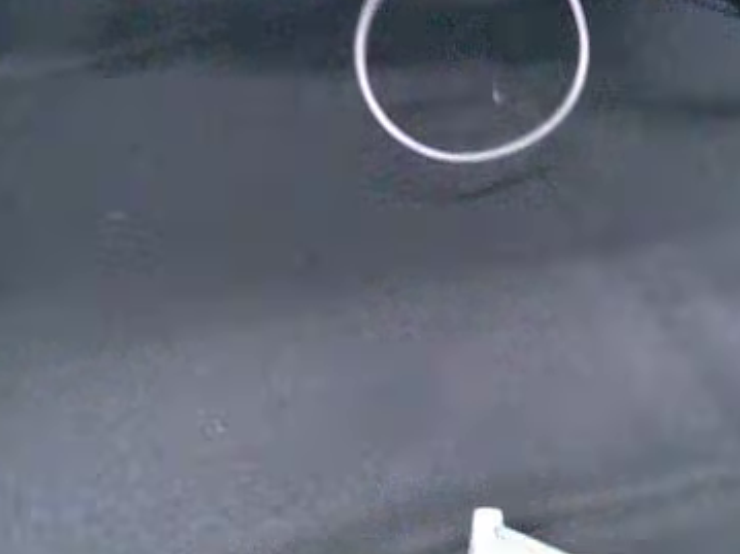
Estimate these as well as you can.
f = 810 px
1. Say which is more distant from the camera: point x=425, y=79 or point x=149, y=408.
point x=425, y=79
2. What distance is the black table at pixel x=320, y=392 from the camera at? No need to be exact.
27 centimetres
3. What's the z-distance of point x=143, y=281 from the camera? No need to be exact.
30 centimetres
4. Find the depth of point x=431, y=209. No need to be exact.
31 centimetres
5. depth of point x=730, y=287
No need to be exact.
29 centimetres
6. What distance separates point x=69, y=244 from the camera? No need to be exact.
31 centimetres
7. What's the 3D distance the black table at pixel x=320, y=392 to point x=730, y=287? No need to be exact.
15 centimetres
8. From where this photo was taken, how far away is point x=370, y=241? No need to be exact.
30 centimetres
